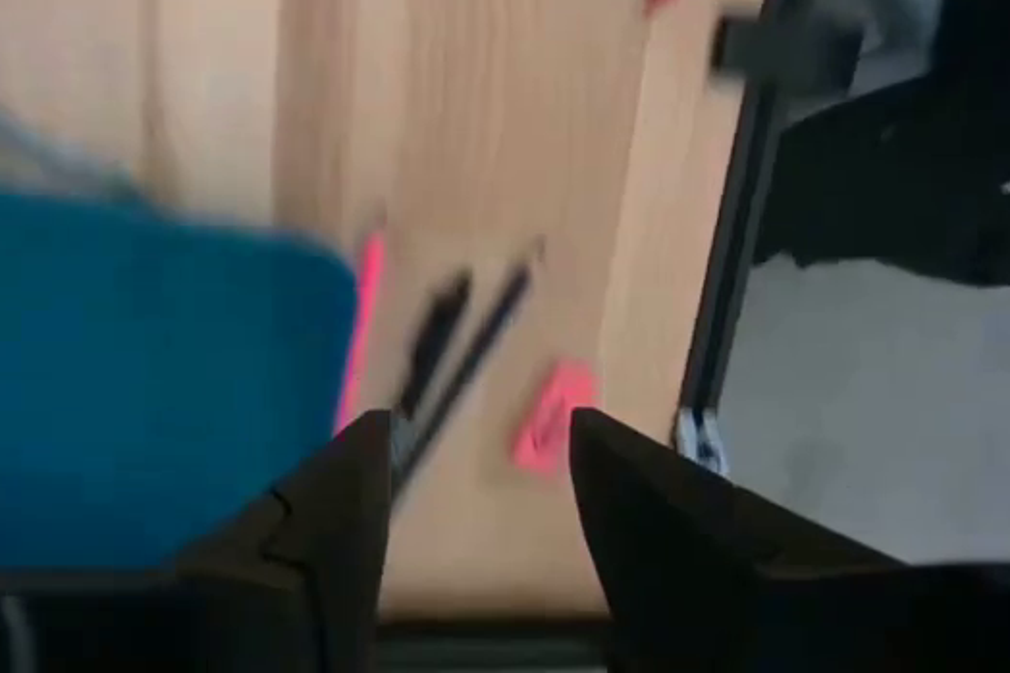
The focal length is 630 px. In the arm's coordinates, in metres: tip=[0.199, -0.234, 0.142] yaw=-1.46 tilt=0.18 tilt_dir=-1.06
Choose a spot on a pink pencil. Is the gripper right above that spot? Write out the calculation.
Pink pencil: pixel (372, 249)
Where the gripper would land: (389, 278)
Offset right in the image ≈ -0.007 m
Offset up in the image ≈ 0.012 m
Image right, in the arm's axes = (cos(yaw), sin(yaw)) = (cos(-1.46), sin(-1.46)) = (0.111, -0.994)
Image up, in the arm's axes = (-sin(yaw), cos(yaw)) = (0.994, 0.111)
Move = offset right · image right + offset up · image up = -0.007 · (0.111, -0.994) + 0.012 · (0.994, 0.111) = (0.011, 0.008) m
Goal = tip + move = (0.199, -0.234) + (0.011, 0.008) = (0.210, -0.226) m
Length of the move = √(0.011² + 0.008²) = 0.014 m
Lined up (within 0.02 m)? 0.014 < 0.02, so yes
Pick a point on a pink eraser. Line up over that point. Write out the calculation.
Pink eraser: pixel (569, 392)
Where the gripper would land: (389, 278)
Offset right in the image ≈ 0.080 m
Offset up in the image ≈ -0.054 m
Image right, in the arm's axes = (cos(yaw), sin(yaw)) = (cos(-1.46), sin(-1.46)) = (0.111, -0.994)
Image up, in the arm's axes = (-sin(yaw), cos(yaw)) = (0.994, 0.111)
Move = offset right · image right + offset up · image up = 0.080 · (0.111, -0.994) + (-0.054) · (0.994, 0.111) = (-0.045, -0.086) m
Goal = tip + move = (0.199, -0.234) + (-0.045, -0.086) = (0.154, -0.320) m
Length of the move = √((-0.045)² + (-0.086)²) = 0.097 m
Already lined up (within 0.02 m)? 0.097 ≥ 0.02, so no
